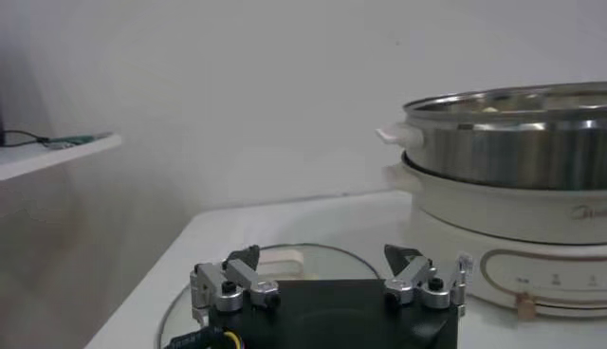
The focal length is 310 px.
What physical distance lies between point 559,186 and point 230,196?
2.052ft

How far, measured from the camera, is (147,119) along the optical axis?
0.70 meters

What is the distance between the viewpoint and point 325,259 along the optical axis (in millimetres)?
480

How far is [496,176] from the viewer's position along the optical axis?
297mm

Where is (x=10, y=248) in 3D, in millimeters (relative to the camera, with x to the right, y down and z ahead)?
(-757, 182, 790)

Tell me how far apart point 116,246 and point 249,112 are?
0.49 m

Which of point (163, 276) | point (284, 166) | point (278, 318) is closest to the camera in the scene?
point (278, 318)

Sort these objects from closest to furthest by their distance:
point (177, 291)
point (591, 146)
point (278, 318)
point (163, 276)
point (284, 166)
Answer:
point (278, 318)
point (591, 146)
point (177, 291)
point (163, 276)
point (284, 166)

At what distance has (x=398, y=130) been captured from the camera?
38.5 centimetres

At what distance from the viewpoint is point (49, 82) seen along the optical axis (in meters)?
0.68

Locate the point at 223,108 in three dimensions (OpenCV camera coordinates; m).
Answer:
(-0.184, -0.152, 0.688)

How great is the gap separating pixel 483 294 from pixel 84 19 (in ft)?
2.81

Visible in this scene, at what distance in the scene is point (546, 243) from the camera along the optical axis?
294 millimetres

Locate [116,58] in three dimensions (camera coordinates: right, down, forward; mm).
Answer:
(-408, -255, 661)

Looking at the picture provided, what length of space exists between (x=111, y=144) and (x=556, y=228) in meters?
0.66

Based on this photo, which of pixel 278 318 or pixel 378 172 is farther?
pixel 378 172

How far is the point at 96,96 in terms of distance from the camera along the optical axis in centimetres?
68.4

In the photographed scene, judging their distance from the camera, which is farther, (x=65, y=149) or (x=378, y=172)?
(x=378, y=172)

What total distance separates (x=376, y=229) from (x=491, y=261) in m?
0.25

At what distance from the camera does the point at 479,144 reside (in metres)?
0.30

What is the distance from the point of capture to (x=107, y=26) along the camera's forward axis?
0.65 meters

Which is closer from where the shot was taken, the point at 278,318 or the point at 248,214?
the point at 278,318

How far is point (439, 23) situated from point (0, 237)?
115.6 cm
